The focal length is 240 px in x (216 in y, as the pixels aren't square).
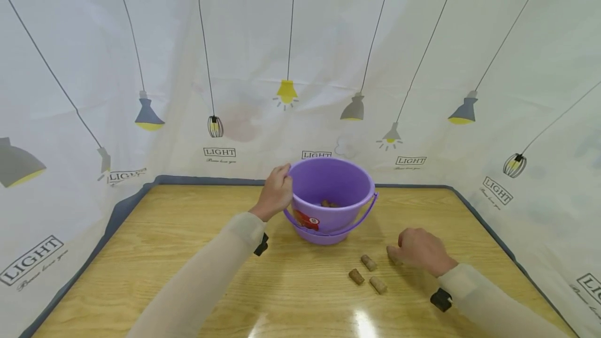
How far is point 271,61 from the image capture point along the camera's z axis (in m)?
0.55

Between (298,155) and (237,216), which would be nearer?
(237,216)

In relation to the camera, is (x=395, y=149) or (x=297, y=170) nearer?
(x=297, y=170)

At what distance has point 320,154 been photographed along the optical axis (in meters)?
0.72

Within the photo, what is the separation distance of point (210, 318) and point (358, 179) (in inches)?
18.47

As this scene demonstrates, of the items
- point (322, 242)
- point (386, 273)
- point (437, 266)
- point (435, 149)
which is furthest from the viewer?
point (435, 149)

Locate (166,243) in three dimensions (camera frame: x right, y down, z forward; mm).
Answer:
(-331, 205, 587)

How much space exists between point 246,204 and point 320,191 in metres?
0.25

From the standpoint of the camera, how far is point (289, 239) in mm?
605

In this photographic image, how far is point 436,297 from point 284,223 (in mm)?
374

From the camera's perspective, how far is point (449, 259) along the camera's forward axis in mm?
428

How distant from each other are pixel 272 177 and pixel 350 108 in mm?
292

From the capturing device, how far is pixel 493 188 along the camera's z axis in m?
0.63

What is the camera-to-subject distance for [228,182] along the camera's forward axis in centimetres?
77.1

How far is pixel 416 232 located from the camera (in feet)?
1.61

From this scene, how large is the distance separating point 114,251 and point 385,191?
777 millimetres

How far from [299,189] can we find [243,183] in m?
0.25

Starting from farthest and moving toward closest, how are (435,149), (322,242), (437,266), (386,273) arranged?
(435,149) > (322,242) > (386,273) > (437,266)

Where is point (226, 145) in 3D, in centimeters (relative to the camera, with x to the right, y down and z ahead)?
(-21.5, -7.7, 68.7)

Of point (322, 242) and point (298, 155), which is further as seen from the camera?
point (298, 155)

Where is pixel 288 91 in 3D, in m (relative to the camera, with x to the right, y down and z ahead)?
(-0.027, -0.217, 0.591)

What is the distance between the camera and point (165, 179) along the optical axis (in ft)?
2.48

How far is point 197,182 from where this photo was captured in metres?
0.77
